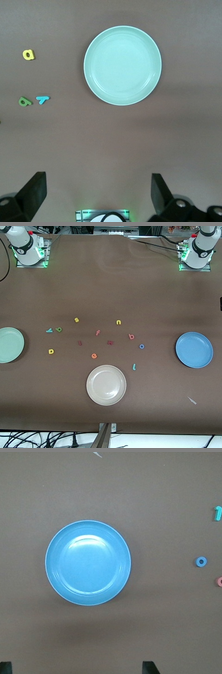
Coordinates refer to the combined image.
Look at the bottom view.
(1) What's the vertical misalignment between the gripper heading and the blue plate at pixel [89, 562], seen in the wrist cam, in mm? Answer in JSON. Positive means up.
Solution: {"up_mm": 77}
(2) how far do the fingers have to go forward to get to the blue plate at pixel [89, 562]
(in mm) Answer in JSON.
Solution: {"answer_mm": 371}
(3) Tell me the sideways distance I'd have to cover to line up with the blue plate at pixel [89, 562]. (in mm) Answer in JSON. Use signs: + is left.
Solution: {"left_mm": -3}
